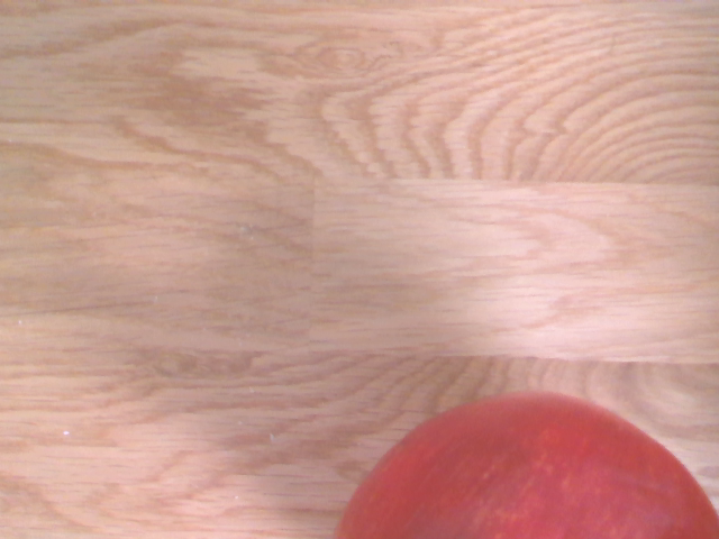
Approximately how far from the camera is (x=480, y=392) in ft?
0.73

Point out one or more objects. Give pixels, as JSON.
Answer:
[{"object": "apple", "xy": [528, 473]}]
